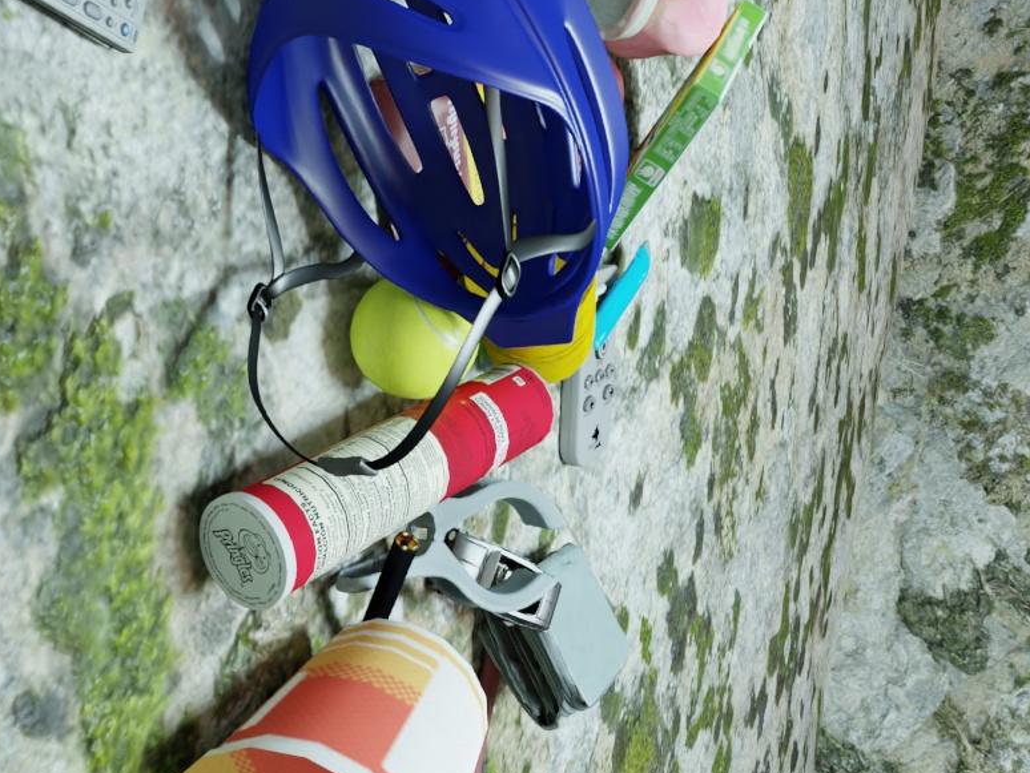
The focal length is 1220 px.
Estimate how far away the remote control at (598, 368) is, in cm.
93.4
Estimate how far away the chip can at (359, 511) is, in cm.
60.2
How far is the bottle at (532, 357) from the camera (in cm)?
70.7
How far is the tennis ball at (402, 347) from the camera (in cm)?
62.0
